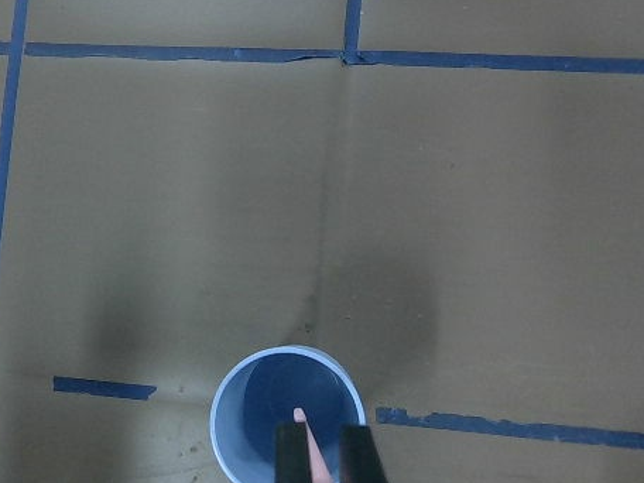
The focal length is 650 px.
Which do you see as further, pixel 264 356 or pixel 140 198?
pixel 140 198

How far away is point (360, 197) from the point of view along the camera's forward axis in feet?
1.444

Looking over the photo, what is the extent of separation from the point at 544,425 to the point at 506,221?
5.15 inches

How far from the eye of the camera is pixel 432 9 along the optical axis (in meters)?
0.446

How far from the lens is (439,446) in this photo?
0.425 m

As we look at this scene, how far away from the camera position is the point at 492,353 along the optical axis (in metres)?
0.427

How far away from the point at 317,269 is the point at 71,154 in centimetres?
19.5

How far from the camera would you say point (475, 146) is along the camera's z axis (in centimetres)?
43.8

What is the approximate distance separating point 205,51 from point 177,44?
22mm

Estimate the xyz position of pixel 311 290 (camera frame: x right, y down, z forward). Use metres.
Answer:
(-0.007, 0.033, 0.438)

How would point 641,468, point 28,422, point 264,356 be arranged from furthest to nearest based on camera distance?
1. point 28,422
2. point 641,468
3. point 264,356

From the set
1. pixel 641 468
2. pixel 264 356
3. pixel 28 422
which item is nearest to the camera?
pixel 264 356

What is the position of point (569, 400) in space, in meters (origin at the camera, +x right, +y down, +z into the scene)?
(0.155, 0.099, 0.422)

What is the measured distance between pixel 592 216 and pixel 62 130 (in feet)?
1.202

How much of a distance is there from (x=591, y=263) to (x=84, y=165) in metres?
0.348

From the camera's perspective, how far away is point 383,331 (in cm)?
43.3

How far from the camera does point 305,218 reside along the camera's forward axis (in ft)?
1.450

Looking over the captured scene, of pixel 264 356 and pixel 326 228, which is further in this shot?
pixel 326 228

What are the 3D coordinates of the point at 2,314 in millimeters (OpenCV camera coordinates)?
(-228, 52, 452)

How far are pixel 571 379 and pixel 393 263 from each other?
13.1 centimetres

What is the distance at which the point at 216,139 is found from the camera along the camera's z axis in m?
0.450

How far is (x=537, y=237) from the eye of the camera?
0.431 metres

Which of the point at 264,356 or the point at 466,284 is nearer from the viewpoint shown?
the point at 264,356
